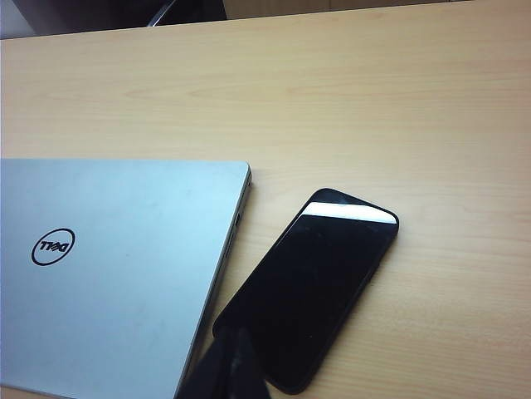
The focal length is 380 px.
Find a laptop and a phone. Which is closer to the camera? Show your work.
Laptop: at (114, 245), depth ≈ 33.2 cm
Phone: at (294, 302), depth ≈ 27.8 cm
Comparison: 27.8 < 33.2
Closer: phone
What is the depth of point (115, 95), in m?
0.551
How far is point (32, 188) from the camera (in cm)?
40.5
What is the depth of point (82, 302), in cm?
29.9
